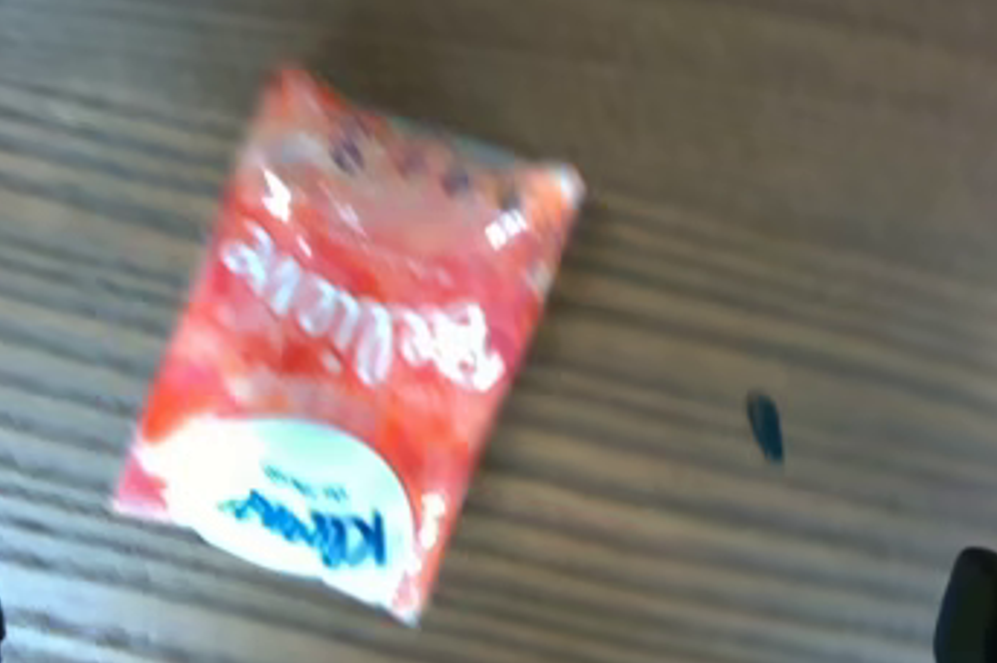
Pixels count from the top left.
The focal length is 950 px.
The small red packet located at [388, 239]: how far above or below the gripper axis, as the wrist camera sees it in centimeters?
Up: 1.6 centimetres.
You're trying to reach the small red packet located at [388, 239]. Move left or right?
Left.
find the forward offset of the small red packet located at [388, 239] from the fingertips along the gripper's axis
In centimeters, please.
5.3 centimetres.
